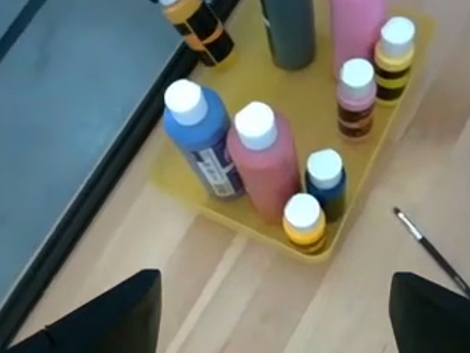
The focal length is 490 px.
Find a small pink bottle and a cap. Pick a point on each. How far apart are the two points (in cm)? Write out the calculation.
Small pink bottle: at (259, 136), depth: about 33.2 cm
Cap: at (186, 103), depth: about 35.0 cm
Gap across the image: about 5.8 cm
Depth gap = 35.0 - 33.2 = 1.8 cm
Straight-line distance = sqrt(gap across the image^2 + depth gap^2) = sqrt(5.8^2 + 1.8^2) = 6.1 cm
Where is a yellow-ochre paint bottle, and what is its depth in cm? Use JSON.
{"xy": [396, 38], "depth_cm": 40.5}
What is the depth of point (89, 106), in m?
1.636
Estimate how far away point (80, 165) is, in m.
1.564
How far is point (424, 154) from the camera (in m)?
0.469
